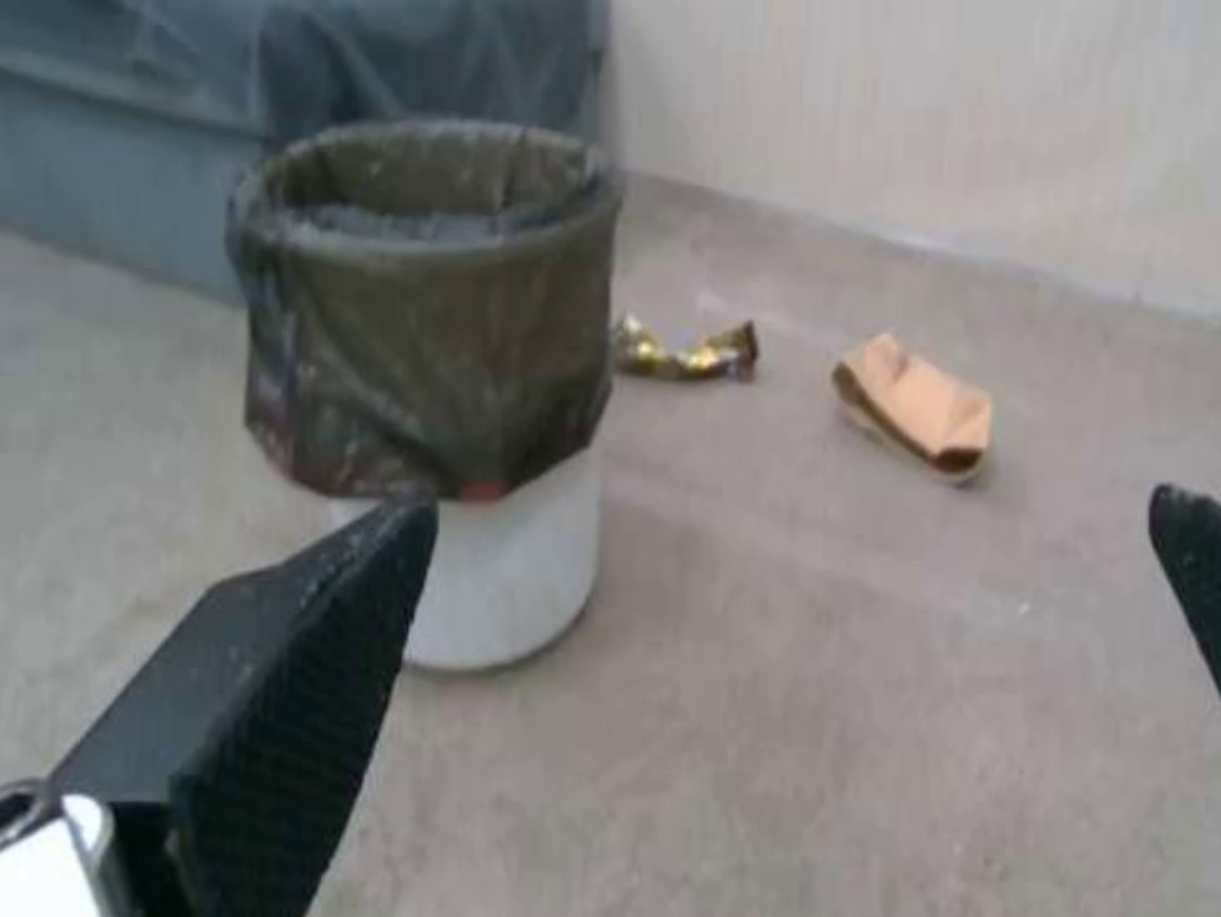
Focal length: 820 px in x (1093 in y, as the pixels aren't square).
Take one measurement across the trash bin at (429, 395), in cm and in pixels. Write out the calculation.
Real size ≈ 20.7 cm
Edge pixels: (246, 395), (607, 395)
Apparent size = 607 − 246 = 361 px
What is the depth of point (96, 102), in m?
1.026
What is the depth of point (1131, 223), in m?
1.353
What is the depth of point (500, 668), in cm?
57.2
